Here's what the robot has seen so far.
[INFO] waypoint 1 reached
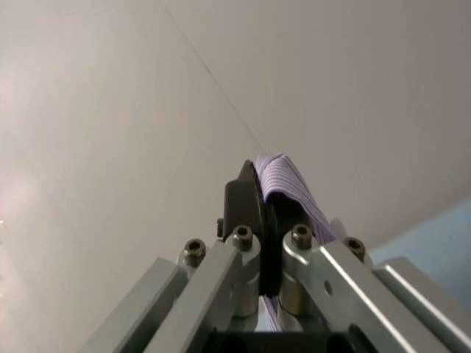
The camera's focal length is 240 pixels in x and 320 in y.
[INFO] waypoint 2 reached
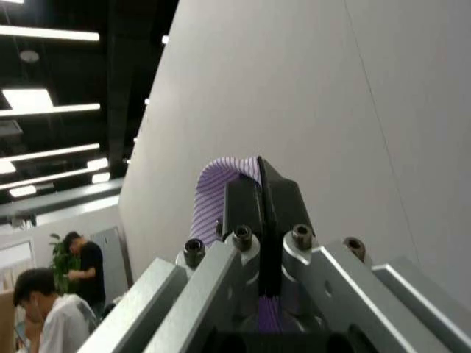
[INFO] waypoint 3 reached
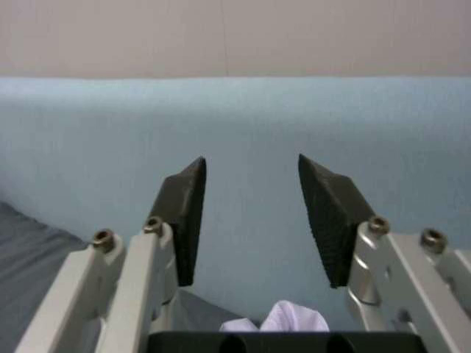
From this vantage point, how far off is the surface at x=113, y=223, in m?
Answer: 0.643
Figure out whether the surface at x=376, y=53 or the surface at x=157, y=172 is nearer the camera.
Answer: surface at x=376, y=53
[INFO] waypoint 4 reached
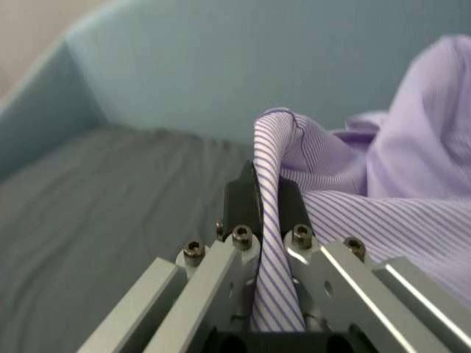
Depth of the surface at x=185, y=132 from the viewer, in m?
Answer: 0.810
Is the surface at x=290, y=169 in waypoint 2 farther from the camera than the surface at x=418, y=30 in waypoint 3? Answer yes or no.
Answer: yes
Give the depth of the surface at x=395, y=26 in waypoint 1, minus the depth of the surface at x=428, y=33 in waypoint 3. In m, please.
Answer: 0.063
